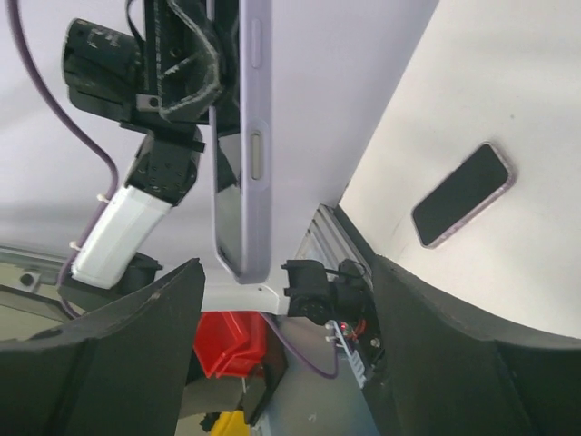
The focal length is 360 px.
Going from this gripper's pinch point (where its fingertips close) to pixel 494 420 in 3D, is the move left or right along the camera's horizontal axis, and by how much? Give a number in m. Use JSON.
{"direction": "right", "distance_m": 0.039}

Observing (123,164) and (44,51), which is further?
(123,164)

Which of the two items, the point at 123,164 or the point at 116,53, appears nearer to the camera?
the point at 116,53

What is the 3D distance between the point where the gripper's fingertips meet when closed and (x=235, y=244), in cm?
2.5

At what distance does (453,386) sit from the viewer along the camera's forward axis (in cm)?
7.6

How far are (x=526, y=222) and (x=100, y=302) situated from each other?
50.5 cm

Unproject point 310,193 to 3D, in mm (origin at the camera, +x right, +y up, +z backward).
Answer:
(46, 68, -844)

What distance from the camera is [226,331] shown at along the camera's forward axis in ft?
3.00

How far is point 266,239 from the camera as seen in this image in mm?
143

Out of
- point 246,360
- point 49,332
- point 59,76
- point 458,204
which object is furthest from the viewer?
point 246,360

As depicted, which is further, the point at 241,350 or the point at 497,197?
the point at 241,350

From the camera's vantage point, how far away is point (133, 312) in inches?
3.46

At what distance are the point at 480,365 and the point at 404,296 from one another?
0.141ft

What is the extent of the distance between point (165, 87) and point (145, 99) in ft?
0.09

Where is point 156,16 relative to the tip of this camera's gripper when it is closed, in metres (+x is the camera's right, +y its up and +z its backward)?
(-0.081, 0.144, -0.066)

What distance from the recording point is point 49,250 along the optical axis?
2.554 feet

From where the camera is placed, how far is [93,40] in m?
0.27

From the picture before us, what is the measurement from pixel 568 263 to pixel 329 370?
1.422ft

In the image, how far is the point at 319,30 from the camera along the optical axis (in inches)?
26.49

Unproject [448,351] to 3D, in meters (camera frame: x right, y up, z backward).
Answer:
(0.035, -0.029, -0.078)

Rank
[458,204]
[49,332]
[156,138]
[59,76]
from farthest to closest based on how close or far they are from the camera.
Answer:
[59,76] > [458,204] > [156,138] > [49,332]

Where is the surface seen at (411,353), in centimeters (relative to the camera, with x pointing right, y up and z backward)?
(3.5, -3.8, -10.1)

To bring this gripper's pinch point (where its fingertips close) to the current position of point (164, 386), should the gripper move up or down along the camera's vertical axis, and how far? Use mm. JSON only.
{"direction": "down", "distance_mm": 30}

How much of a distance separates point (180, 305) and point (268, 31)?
0.10 meters

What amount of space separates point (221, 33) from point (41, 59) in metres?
0.62

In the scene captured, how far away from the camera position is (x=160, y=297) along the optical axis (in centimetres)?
9.9

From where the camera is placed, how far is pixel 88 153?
0.69 meters
